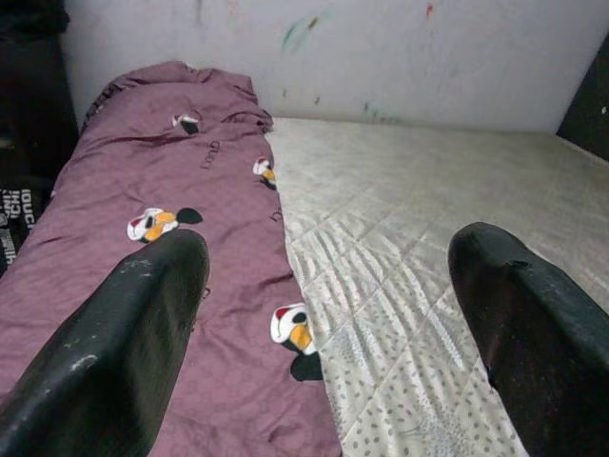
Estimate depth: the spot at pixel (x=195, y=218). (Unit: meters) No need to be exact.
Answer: 0.72 m or so.
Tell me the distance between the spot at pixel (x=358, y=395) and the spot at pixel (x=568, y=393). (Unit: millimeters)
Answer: Best guess: 464 mm.
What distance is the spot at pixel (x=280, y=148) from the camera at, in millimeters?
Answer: Somewhere near 1079 mm.
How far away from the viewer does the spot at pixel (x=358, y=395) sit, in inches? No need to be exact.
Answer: About 19 in.
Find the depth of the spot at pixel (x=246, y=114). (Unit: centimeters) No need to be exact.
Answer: The depth is 110 cm.
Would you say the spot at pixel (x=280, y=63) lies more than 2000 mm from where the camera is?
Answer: No
